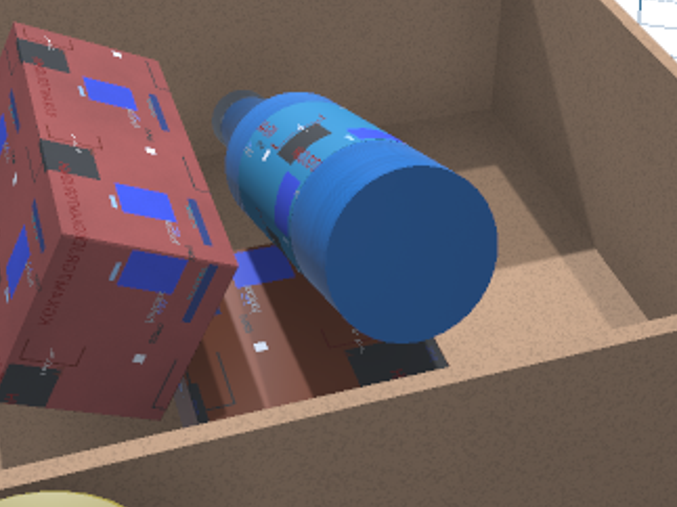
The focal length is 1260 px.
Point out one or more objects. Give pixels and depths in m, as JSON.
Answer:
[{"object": "bottle", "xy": [359, 212], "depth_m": 0.398}, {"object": "box", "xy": [89, 231], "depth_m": 0.419}]

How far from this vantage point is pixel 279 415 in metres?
0.350

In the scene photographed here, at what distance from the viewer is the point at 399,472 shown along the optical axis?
37.7 cm

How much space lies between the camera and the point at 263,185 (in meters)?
0.470

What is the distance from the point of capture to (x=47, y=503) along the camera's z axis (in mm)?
323

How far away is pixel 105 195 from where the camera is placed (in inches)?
17.37

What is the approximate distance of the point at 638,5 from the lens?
785mm

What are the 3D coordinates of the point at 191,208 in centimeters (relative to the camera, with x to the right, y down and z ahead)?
(-5.3, -1.7, 46.0)

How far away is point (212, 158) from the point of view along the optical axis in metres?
0.645

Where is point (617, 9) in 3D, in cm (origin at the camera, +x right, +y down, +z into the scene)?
(12.0, -10.5, 53.2)

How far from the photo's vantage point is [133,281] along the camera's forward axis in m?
0.431
